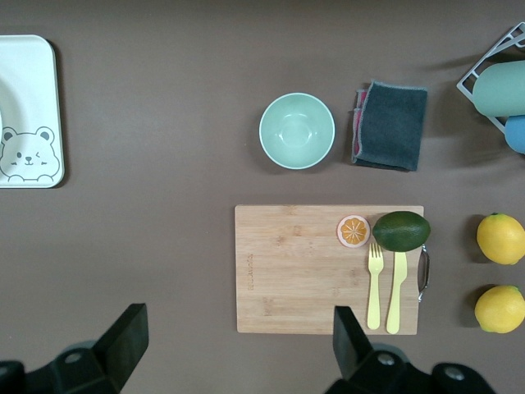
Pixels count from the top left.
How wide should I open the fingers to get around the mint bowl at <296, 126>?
4.7 in.

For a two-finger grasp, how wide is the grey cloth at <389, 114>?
4.5 in.

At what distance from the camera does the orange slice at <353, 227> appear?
21.7 in.

